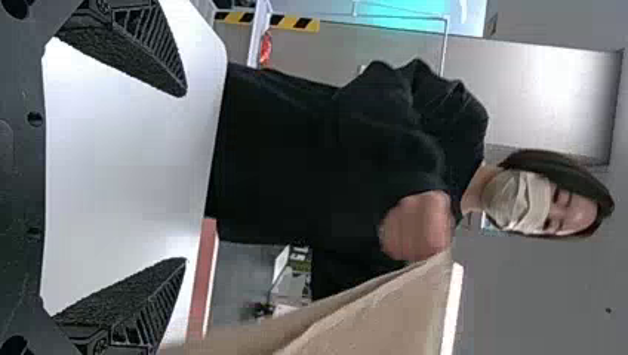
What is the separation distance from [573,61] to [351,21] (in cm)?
142.9

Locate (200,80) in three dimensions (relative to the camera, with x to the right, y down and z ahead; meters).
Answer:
(-0.195, -0.164, 0.549)

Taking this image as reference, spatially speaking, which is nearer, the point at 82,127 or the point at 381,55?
the point at 82,127

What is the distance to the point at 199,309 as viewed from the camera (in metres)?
2.870

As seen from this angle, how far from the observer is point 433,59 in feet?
6.815

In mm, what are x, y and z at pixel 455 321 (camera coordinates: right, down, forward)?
(1699, 1754, 3827)

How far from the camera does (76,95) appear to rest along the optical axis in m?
0.307

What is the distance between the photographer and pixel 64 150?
30.2 cm

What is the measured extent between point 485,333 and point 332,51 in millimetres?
3034

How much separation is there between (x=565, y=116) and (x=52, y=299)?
99.64 inches

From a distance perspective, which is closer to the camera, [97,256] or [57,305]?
[57,305]

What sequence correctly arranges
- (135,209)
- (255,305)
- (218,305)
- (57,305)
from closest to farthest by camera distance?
(57,305), (135,209), (218,305), (255,305)

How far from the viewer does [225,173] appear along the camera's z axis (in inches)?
27.27

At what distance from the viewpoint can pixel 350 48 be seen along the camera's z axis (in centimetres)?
212.6

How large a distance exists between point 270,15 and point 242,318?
162.21 inches

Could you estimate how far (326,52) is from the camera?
2.136m

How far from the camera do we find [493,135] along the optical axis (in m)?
2.019
